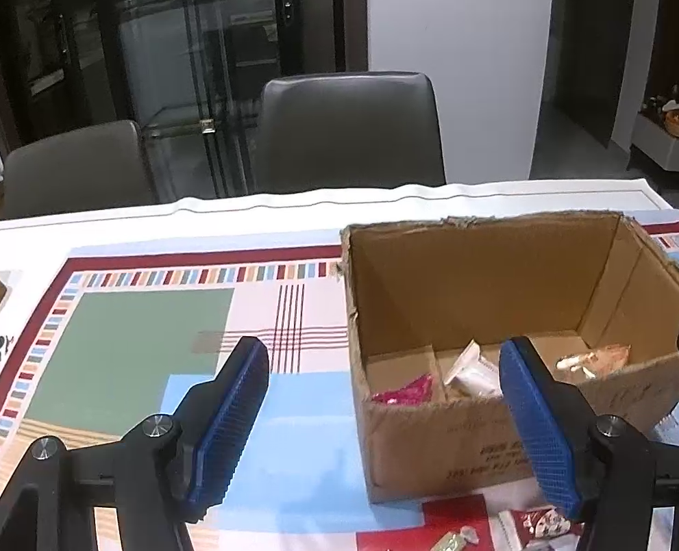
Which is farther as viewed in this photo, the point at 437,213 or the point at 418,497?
the point at 437,213

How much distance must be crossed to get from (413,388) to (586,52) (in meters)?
3.252

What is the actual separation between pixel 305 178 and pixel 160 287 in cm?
45.6

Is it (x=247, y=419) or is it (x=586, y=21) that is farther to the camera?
(x=586, y=21)

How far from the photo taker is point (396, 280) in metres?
0.320

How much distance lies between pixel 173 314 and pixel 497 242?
35.0cm

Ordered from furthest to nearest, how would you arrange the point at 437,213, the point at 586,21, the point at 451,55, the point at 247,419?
the point at 586,21 → the point at 451,55 → the point at 437,213 → the point at 247,419

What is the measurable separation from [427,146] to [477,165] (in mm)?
655

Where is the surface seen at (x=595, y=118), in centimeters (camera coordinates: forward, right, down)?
(248.8, 184.8, -111.5)

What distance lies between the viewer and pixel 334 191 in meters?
0.628

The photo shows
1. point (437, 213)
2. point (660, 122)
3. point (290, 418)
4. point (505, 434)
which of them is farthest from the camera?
point (660, 122)

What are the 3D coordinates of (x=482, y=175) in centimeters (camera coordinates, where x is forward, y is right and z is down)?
(141.8, 50.9, -35.5)

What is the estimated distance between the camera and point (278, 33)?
1190 millimetres

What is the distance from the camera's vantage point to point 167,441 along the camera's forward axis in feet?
0.261

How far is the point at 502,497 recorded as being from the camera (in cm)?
26.9

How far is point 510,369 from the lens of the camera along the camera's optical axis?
0.107 metres

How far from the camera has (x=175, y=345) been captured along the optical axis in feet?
1.364

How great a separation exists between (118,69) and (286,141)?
36.38 inches

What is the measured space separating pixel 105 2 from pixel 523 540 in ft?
5.541

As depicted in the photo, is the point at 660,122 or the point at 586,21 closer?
the point at 660,122

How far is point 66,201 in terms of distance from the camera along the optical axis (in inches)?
27.25

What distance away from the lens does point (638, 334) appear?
276mm

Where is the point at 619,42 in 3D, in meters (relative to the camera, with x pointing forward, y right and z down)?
(1.982, 1.802, -1.494)
